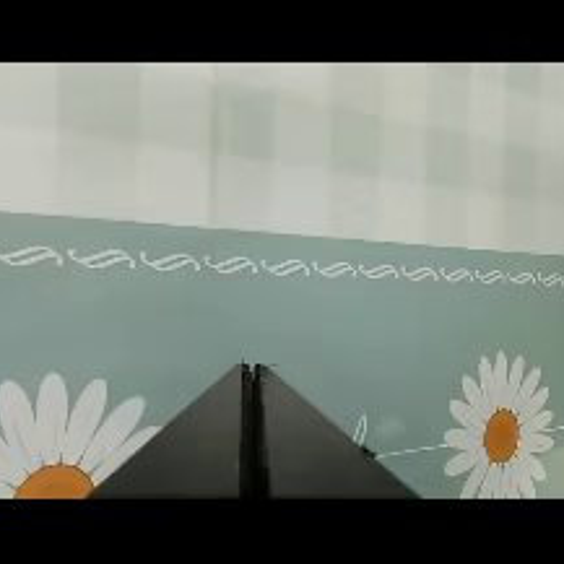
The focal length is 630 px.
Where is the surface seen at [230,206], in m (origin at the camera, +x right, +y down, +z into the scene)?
(-0.027, -0.040, 0.329)

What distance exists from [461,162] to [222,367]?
0.729 feet

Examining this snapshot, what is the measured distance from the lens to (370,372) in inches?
15.07

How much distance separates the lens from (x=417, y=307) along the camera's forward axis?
40.6cm

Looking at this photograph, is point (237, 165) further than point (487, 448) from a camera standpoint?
No

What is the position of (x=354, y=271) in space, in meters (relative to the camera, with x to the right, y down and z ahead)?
(0.044, -0.006, 0.377)

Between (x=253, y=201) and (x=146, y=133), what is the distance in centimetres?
6.7

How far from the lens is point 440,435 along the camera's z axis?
41.6cm

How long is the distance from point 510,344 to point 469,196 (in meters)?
0.113

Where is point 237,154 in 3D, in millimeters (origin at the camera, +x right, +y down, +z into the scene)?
(-23, -68, 332)

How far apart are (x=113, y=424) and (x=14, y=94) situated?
6.15 inches

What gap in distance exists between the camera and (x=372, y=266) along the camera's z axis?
385 millimetres

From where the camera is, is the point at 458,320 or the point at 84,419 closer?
the point at 84,419

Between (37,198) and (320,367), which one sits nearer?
(37,198)

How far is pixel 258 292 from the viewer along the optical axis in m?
0.339

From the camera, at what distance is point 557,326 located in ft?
1.595

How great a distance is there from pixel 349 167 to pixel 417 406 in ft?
0.521

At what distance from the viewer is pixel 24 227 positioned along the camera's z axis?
0.273m

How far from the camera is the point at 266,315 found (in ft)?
1.122

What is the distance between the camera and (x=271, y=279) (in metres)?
0.344

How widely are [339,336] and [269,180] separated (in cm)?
10.1
